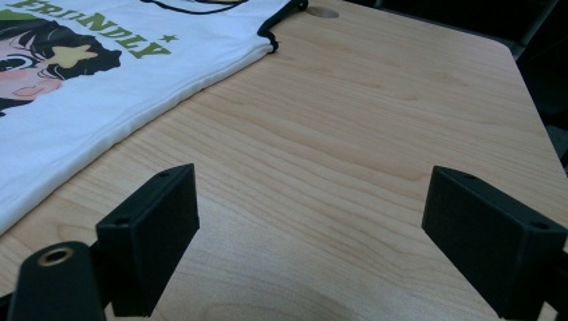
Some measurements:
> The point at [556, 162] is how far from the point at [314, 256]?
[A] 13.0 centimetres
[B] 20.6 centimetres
B
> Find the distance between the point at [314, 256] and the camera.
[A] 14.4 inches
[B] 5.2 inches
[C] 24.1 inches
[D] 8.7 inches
B
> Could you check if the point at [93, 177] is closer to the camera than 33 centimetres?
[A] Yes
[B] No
A
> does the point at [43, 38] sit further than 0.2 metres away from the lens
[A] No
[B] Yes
B
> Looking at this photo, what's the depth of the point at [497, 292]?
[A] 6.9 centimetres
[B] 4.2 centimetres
A
